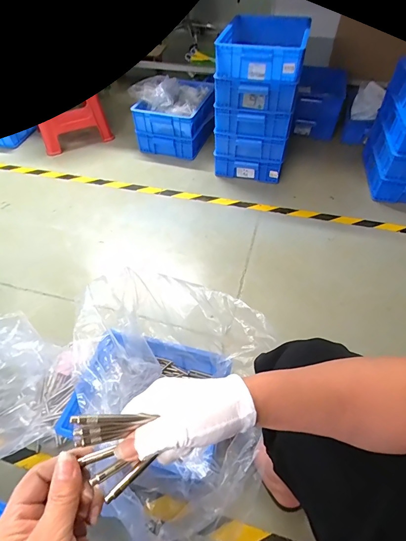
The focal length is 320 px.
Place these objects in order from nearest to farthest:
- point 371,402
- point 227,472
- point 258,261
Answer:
1. point 371,402
2. point 227,472
3. point 258,261

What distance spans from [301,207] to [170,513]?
3.780 feet

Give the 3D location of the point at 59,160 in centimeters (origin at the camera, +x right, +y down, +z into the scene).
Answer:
(-71.5, -54.8, 158.2)

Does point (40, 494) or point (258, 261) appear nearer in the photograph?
point (40, 494)

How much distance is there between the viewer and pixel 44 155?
159.5 centimetres

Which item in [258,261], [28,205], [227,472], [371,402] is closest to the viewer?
[371,402]

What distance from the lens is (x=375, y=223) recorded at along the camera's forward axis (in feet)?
4.065

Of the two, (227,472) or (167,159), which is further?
(167,159)

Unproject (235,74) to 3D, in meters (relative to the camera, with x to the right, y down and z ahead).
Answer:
(0.111, -0.664, 1.080)

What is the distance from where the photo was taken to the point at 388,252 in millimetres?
1189

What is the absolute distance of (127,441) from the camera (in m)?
0.268

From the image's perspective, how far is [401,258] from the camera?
1.177m

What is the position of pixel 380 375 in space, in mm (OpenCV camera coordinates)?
(177, 106, 319)

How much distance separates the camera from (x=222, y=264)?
44.80 inches

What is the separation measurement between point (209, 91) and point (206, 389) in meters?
1.513

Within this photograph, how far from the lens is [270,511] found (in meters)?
0.660

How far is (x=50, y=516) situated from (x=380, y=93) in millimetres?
1548

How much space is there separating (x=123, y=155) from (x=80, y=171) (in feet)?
0.740

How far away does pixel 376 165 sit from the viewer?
48.95 inches

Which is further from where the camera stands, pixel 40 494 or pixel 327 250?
pixel 327 250

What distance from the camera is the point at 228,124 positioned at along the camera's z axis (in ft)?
4.013

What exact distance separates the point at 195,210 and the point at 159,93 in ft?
1.797

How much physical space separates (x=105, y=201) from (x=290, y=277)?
30.62 inches
